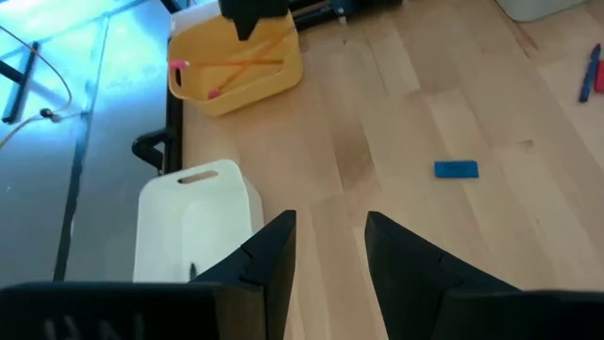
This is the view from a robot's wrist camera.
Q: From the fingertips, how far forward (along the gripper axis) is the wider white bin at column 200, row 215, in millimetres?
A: Close to 296mm.
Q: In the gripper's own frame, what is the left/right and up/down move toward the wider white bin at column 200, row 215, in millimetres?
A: You'd move 162mm left and 153mm down.
